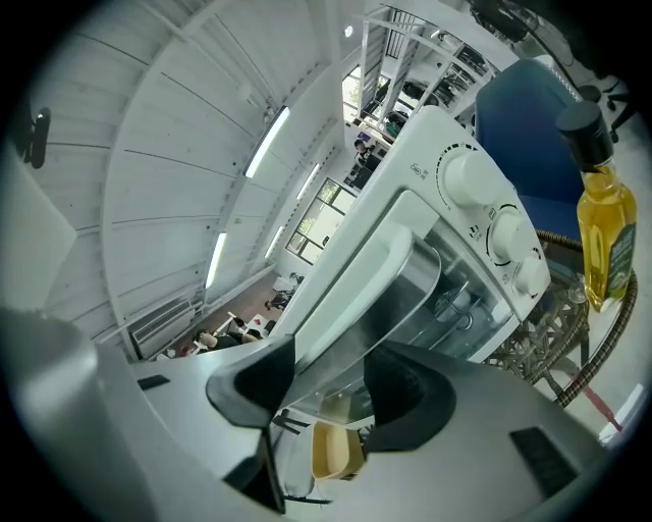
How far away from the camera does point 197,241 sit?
7.124 feet

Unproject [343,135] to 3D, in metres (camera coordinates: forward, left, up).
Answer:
(4.046, -0.486, 3.955)

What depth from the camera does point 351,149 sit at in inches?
162.66

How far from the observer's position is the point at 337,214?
442.6 centimetres

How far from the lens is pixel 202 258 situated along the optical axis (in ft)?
8.175

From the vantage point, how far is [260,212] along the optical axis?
3676 mm

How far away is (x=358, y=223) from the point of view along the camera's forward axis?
0.100 m

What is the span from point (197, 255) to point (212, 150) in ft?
6.012

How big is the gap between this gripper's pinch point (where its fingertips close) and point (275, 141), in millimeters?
3470

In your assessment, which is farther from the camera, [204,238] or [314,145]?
[314,145]

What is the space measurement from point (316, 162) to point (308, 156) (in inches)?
15.80

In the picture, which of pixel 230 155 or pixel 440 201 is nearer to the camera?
pixel 440 201

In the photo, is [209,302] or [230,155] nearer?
[230,155]

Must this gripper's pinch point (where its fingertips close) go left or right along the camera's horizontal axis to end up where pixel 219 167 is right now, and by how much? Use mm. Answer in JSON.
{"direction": "left", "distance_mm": 1595}

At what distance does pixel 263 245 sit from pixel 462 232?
475.2cm

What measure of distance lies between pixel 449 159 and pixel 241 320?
11.713 feet

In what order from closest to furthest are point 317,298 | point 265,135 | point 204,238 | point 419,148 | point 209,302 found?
point 419,148, point 317,298, point 265,135, point 204,238, point 209,302

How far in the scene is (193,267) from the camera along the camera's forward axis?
7.744 feet

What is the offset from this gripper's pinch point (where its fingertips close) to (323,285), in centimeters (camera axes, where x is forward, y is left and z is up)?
(1.6, -0.3, 3.2)

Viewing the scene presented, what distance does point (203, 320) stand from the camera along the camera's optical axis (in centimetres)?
281.3

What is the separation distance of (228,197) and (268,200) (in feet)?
4.694

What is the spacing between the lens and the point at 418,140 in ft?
0.241

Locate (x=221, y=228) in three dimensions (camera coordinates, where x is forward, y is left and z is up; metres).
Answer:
(2.457, 1.960, 0.577)

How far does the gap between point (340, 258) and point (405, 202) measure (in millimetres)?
62

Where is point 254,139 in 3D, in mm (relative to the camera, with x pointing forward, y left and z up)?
(1979, 1212, 1981)

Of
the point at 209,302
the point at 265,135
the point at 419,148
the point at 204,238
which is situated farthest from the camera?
the point at 209,302

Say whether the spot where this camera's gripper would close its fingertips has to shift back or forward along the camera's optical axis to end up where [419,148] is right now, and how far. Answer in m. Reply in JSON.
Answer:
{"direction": "back", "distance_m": 0.031}
